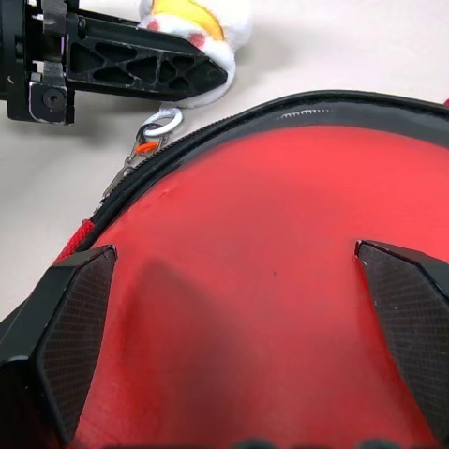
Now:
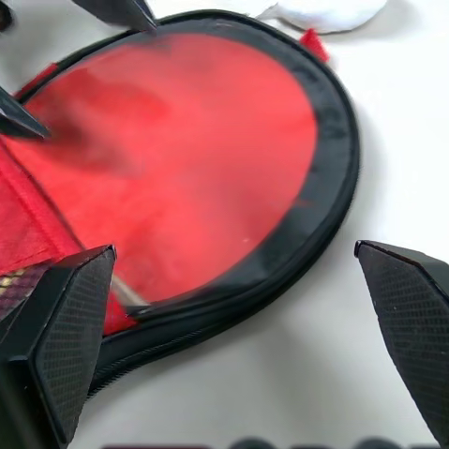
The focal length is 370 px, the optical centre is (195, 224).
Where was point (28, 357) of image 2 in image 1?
on the gripper
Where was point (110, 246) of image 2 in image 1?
on the gripper
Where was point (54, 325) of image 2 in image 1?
on the gripper
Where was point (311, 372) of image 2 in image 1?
out of view
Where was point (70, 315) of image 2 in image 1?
on the gripper
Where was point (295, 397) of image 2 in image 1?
out of view
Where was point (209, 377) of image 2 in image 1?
out of view
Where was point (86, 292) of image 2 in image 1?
on the gripper
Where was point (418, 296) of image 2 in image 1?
on the gripper
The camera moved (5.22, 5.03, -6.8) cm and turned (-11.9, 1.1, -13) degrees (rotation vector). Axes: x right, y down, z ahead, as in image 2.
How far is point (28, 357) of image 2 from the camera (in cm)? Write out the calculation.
Same point in image 1: it moves with the camera, so can't triangulate
Depth by eye ≈ 5.7 cm
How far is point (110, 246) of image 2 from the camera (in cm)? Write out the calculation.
Same point in image 1: it moves with the camera, so can't triangulate
Depth by eye ≈ 10.1 cm
